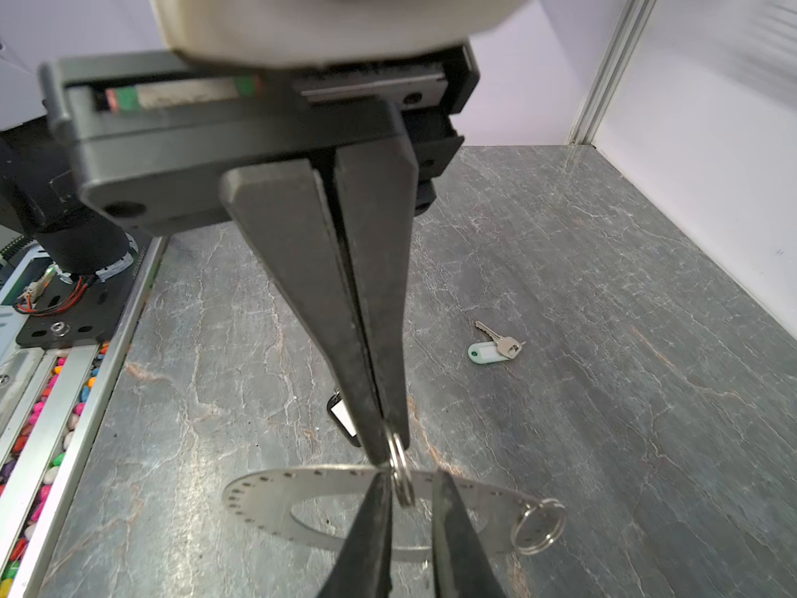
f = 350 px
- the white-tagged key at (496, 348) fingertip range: 268 millimeters.
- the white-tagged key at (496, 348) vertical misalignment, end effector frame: Down by 114 millimeters.
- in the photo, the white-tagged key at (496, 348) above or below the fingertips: Above.
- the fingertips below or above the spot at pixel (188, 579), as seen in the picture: Above.
